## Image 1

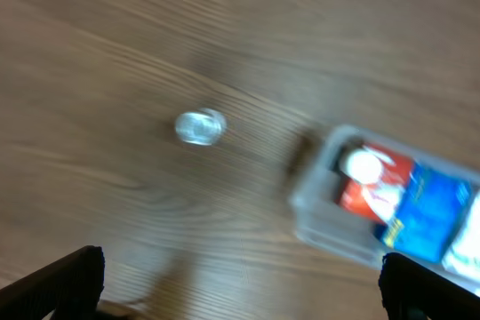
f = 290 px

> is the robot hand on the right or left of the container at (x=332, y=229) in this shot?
left
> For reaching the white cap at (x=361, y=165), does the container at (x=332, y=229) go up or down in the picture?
up
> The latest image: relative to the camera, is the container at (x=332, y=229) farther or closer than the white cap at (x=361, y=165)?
farther
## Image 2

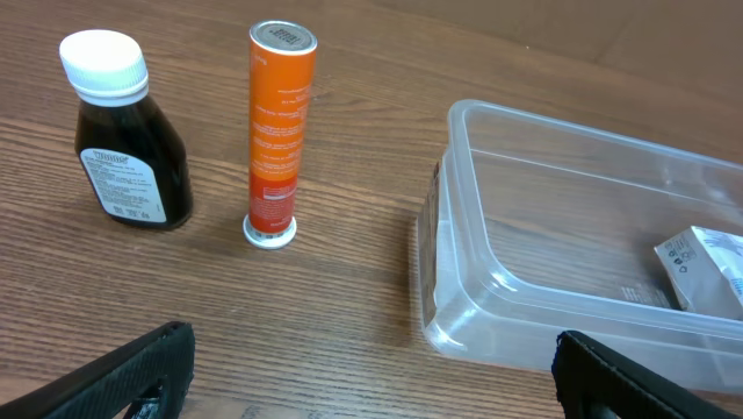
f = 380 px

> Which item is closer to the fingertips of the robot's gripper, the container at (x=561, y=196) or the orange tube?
orange tube
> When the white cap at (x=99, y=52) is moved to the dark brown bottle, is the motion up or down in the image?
down
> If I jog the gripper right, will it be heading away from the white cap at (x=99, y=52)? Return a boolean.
true
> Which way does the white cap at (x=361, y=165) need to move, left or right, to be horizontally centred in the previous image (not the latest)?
left
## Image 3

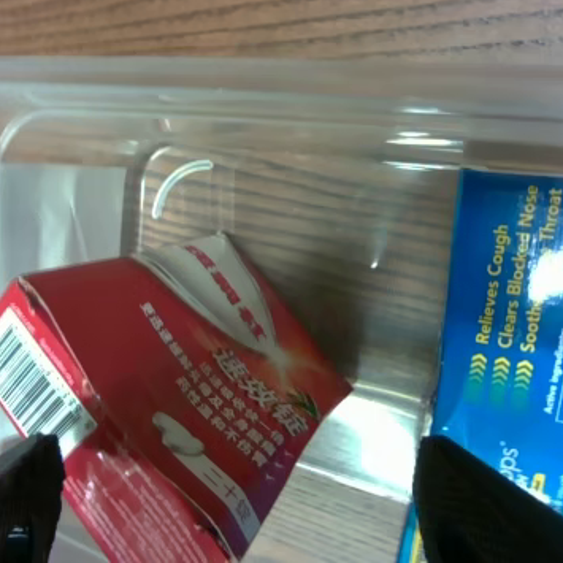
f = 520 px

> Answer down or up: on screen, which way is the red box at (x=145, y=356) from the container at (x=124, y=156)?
down
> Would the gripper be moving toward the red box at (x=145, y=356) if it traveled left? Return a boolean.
true
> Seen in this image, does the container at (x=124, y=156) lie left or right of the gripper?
left
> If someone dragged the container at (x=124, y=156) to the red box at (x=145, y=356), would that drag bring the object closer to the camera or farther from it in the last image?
closer
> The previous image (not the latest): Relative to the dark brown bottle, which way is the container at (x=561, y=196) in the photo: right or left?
right
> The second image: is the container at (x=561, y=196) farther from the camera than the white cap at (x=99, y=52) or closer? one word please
farther
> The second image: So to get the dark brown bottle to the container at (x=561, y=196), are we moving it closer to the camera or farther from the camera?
farther
